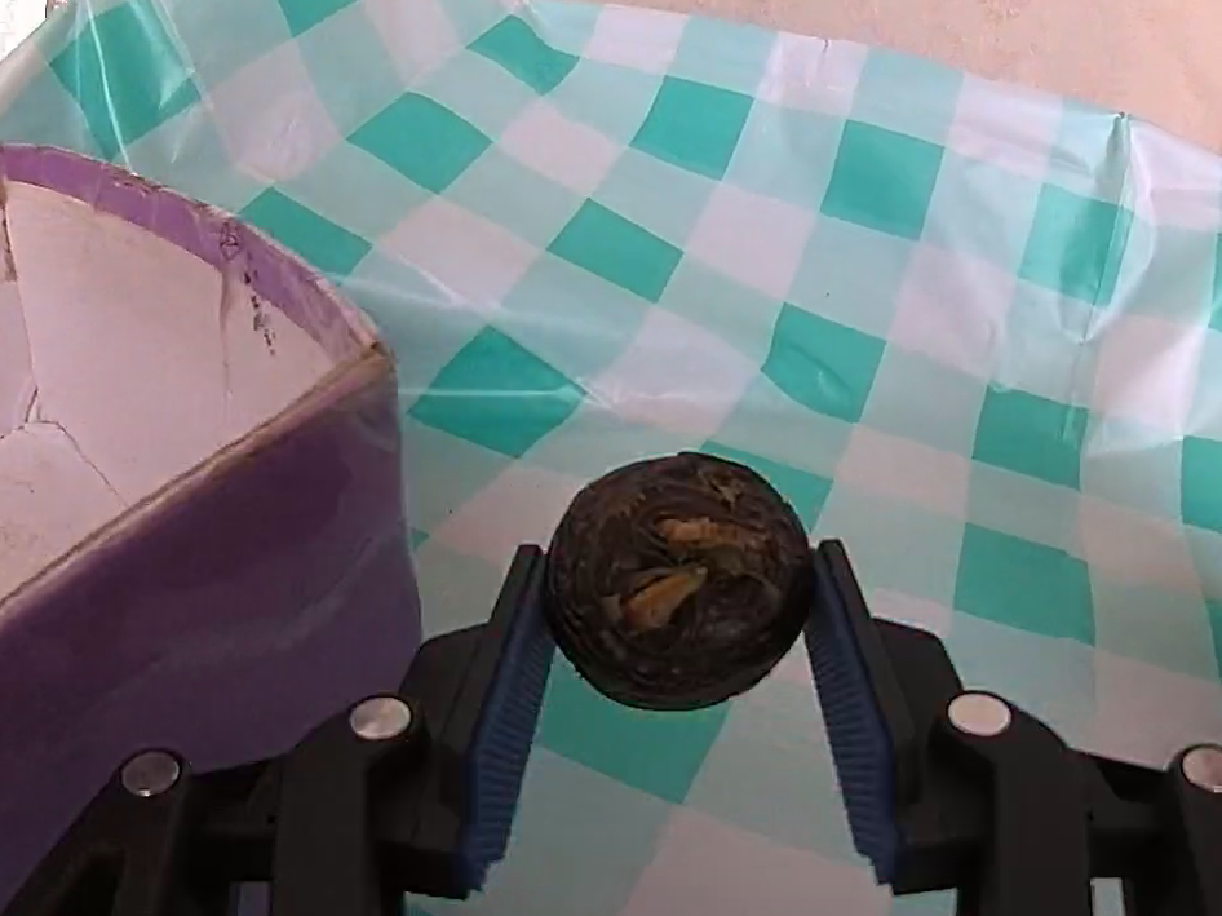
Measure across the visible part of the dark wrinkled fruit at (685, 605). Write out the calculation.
Physical span ≈ 3.9 cm
Opposite edges: (649, 460), (710, 704)
Apparent span = √((710 - 649)² + (704 - 460)²) = 252 px
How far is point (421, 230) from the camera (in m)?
0.330
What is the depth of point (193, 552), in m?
0.081
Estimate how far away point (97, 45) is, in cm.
23.9
